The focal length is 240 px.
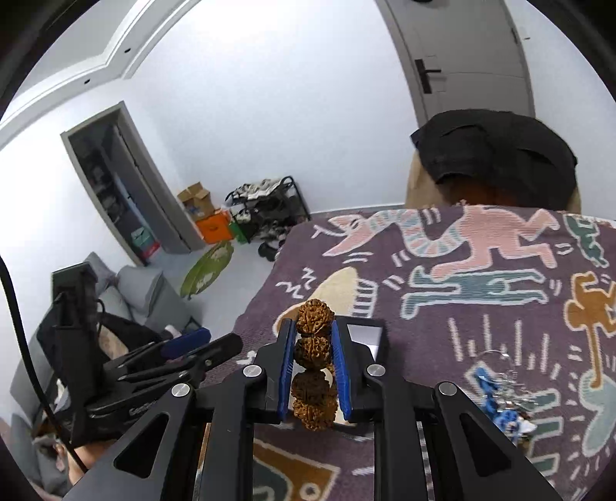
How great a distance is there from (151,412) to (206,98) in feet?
7.281

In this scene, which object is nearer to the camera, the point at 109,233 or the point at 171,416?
the point at 171,416

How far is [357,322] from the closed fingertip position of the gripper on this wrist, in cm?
13.3

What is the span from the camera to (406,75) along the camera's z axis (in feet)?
3.312

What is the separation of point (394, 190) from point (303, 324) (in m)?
1.730

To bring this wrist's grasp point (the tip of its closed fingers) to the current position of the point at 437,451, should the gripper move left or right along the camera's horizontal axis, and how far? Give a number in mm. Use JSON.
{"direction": "right", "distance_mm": 38}

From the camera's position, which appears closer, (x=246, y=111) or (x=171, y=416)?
(x=171, y=416)

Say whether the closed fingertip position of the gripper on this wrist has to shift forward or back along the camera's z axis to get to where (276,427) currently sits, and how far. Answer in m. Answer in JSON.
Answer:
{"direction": "forward", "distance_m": 0.101}

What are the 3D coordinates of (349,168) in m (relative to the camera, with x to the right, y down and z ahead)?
(0.279, -0.712, 1.634)

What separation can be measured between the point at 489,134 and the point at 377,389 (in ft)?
2.092

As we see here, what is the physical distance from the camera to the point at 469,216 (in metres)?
0.337

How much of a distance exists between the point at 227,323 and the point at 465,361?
1532 millimetres

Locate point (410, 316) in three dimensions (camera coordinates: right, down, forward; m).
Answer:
(0.129, 0.067, 0.285)

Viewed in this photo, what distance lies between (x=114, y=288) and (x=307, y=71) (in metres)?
2.115

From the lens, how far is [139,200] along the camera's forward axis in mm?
2283

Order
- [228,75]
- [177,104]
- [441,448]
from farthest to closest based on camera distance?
[177,104], [228,75], [441,448]

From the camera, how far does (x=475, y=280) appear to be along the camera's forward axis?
28.1 cm

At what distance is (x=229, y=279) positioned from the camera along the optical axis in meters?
1.916

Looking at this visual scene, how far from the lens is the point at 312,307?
5.37 inches

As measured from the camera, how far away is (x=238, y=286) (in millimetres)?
1791

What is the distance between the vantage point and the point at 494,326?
0.221 m

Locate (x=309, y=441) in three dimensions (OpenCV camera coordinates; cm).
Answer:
(-0.3, 19.2, 20.7)

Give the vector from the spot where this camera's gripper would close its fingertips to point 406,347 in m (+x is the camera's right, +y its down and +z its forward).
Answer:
(0.112, 0.061, 0.127)

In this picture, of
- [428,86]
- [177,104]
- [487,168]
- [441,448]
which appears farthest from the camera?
[177,104]

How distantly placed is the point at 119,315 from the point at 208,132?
1.660 m

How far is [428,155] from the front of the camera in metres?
0.484

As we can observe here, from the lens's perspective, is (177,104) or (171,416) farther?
(177,104)
